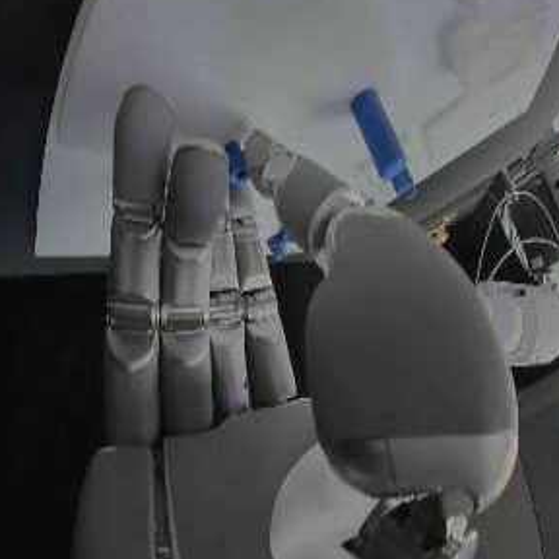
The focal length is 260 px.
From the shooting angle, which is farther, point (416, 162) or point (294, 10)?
point (416, 162)

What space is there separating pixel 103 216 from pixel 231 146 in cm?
9.2

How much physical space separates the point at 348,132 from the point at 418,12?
0.245 feet

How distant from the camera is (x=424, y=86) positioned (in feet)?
0.441

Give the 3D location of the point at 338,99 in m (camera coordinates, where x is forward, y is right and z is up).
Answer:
(0.119, 0.030, 0.073)

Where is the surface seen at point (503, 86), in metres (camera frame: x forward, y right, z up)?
(0.156, 0.202, 0.136)

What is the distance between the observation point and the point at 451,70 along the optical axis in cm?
12.6

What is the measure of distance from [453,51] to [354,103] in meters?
0.074

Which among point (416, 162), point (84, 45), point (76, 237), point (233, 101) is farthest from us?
point (416, 162)

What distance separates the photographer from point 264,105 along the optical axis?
0.347 feet

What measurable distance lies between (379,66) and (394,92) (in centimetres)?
3.1

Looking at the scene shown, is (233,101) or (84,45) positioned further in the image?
(233,101)

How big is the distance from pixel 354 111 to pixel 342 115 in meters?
0.014

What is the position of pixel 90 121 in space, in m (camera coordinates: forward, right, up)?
(0.075, -0.071, 0.045)

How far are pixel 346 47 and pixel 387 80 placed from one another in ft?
0.139

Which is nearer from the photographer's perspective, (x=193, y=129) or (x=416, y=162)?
(x=193, y=129)

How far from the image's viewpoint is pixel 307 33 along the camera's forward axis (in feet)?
0.259

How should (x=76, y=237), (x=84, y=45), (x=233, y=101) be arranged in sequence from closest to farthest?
(x=84, y=45)
(x=233, y=101)
(x=76, y=237)

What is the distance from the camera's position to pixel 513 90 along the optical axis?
0.167 metres

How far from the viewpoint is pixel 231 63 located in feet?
0.264

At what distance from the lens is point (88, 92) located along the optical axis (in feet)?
0.214

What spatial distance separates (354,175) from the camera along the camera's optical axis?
225 millimetres

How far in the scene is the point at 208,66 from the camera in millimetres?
78
